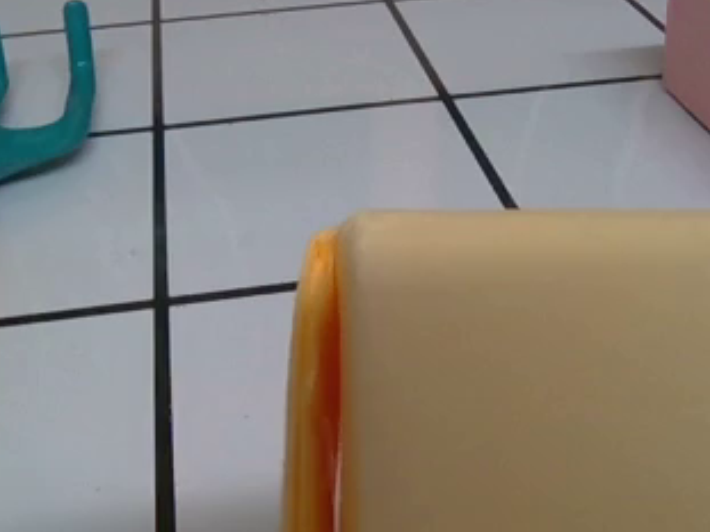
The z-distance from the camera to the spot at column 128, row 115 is 31.8cm.
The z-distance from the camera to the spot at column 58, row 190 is 27.6cm.
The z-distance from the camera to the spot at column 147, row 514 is 17.2cm.
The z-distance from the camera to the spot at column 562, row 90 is 32.6cm.
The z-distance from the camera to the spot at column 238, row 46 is 36.6cm.
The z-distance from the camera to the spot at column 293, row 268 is 24.0cm.
